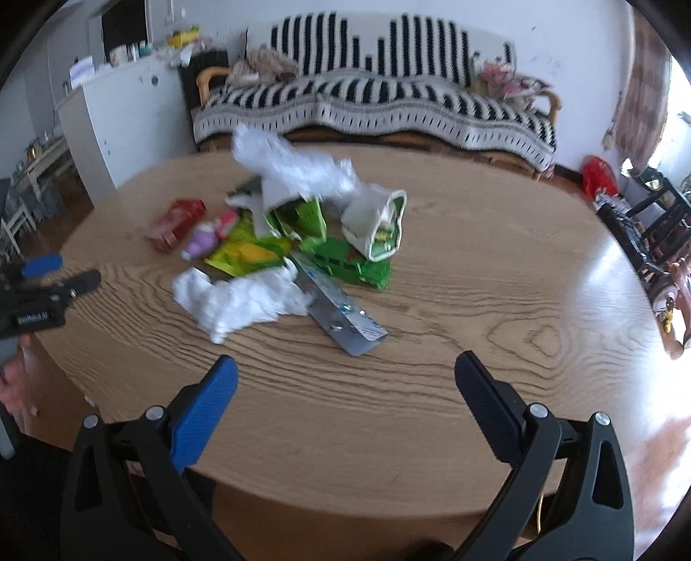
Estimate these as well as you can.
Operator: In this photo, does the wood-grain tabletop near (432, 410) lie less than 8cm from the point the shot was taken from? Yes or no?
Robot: No
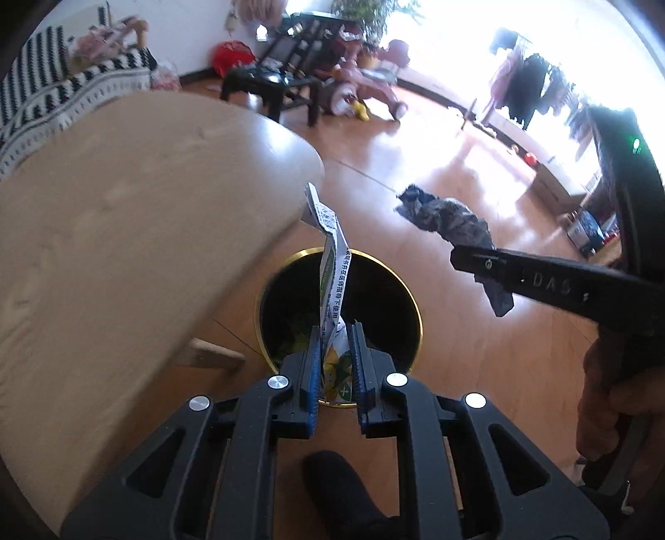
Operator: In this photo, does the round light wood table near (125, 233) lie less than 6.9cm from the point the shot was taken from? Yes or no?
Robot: No
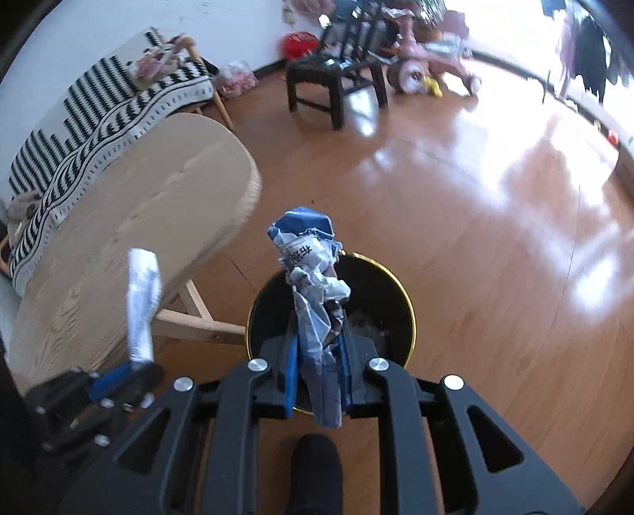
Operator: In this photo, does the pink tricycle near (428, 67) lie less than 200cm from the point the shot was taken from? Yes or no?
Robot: Yes
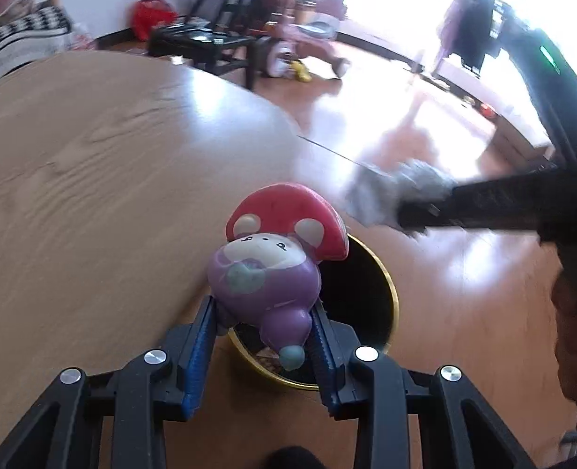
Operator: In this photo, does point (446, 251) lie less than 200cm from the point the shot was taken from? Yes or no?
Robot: Yes
